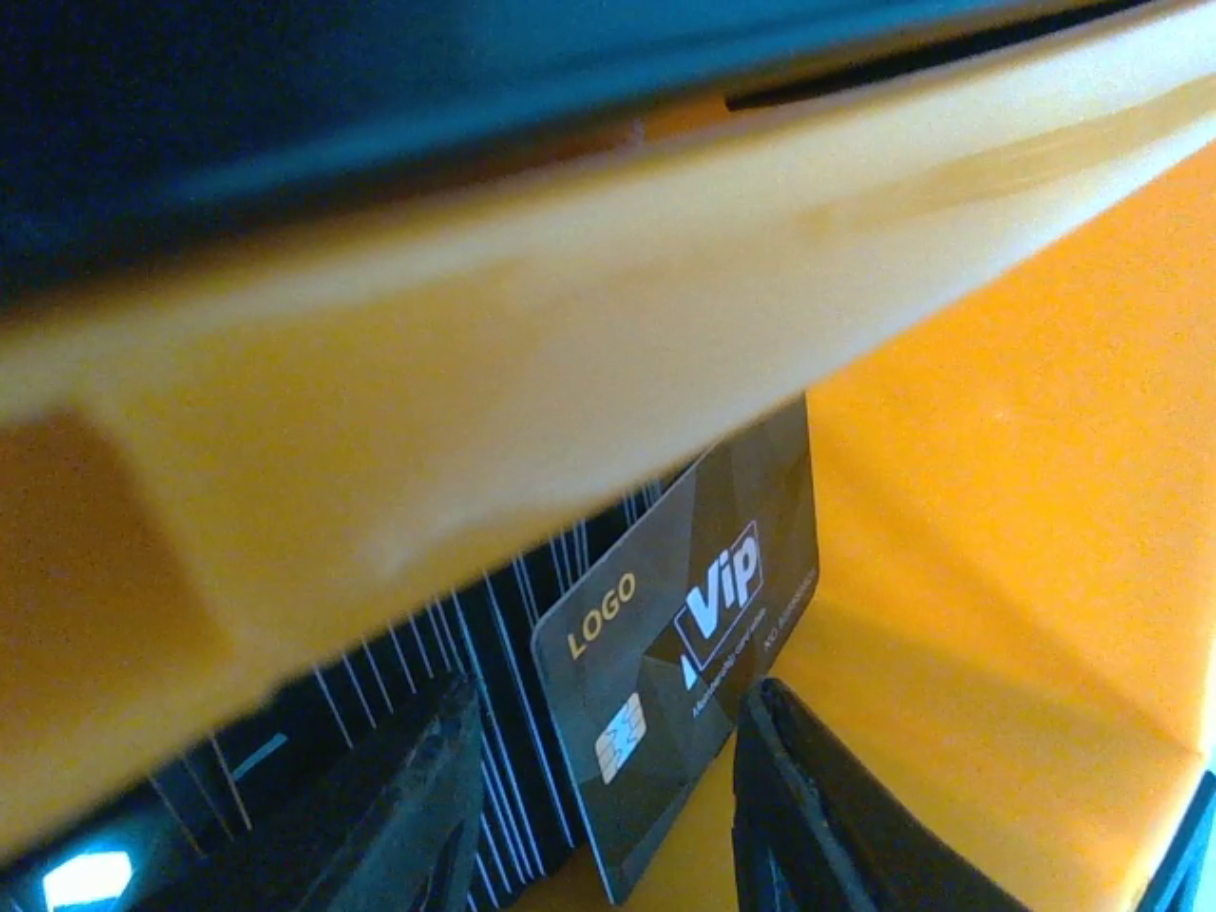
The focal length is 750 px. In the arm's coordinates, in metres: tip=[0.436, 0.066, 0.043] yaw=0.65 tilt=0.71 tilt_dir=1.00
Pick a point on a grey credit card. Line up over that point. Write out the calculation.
Grey credit card: at (652, 650)
Going straight down, the gripper lands at: (565, 667)
Gap right in the image ≈ 0.019 m
Gap up in the image ≈ -0.005 m (measured in the arm's xy plane; from this camera angle, the point appears above the landing spot)
Image right, in the arm's axes = (cos(yaw), sin(yaw)) = (cos(0.65), sin(0.65)) = (0.796, 0.605)
Image up, in the arm's axes = (-sin(yaw), cos(yaw)) = (-0.605, 0.796)
Move = gap right × image right + gap up × image up = 0.019 × (0.796, 0.605) + (-0.005) × (-0.605, 0.796) = (0.018, 0.008) m
Target = tip + move = (0.436, 0.066) + (0.018, 0.008) = (0.454, 0.074) m
Distance to move = √(0.018² + 0.008²) = 0.01970 m
Lined up to begin with (within 0.02 m)? 0.01970 < 0.02, so yes
